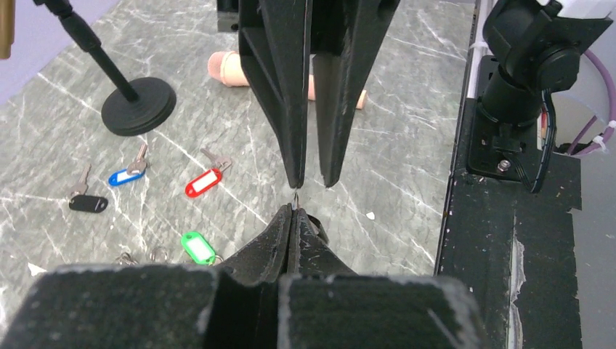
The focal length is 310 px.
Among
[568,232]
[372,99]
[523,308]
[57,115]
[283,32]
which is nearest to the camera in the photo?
[283,32]

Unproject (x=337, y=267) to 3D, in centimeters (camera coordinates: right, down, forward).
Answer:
(0.8, 2.3, 7.9)

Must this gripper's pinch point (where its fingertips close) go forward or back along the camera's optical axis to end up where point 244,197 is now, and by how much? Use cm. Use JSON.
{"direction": "forward", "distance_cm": 22.5}

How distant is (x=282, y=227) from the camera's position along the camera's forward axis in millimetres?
114

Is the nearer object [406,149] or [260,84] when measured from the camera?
[260,84]

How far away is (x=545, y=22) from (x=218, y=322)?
1.081 feet

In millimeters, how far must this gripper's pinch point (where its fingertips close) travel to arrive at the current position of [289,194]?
220

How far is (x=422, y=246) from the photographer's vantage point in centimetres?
32.0

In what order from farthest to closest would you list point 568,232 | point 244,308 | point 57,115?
point 57,115 > point 568,232 > point 244,308

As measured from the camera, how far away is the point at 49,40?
570 mm

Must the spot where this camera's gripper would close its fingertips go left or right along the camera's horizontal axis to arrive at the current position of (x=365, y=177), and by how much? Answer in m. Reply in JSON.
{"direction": "right", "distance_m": 0.075}

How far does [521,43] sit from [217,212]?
0.35 m

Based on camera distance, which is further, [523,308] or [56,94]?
[56,94]

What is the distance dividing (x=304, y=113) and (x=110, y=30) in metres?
0.66

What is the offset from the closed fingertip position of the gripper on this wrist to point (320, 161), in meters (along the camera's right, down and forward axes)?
(0.013, -0.025, 0.012)

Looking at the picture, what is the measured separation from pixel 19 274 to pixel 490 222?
52.3 cm

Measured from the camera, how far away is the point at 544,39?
0.861ft

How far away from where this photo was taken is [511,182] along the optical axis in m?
0.34

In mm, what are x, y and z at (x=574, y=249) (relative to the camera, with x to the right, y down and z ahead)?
(256, 70, 296)

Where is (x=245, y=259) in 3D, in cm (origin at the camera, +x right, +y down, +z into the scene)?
(-1.7, 2.2, 8.5)

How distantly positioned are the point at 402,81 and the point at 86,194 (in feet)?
1.49

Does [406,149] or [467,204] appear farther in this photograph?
[406,149]

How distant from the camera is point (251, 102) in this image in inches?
17.96

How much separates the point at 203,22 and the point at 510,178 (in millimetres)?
565

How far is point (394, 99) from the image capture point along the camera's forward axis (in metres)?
0.43

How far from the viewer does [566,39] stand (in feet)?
0.87

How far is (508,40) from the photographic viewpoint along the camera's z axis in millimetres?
289
